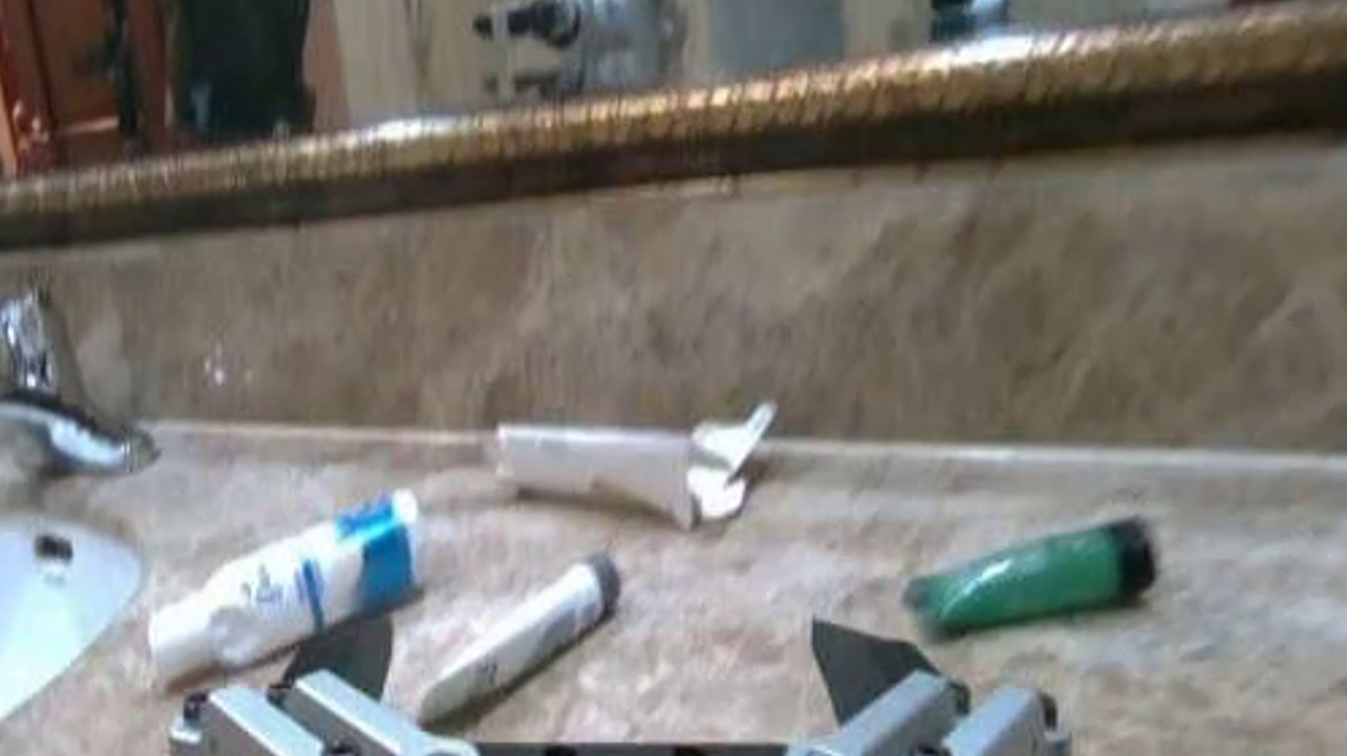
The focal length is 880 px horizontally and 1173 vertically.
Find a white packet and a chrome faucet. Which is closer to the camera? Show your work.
White packet: at (619, 468), depth ≈ 51.0 cm
Chrome faucet: at (1, 398), depth ≈ 67.2 cm
Depths: 51.0 < 67.2
Closer: white packet
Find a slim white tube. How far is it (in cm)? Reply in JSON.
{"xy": [519, 635], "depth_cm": 40.2}
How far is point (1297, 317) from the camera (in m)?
0.45
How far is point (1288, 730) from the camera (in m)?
0.32
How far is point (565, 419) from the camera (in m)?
0.63
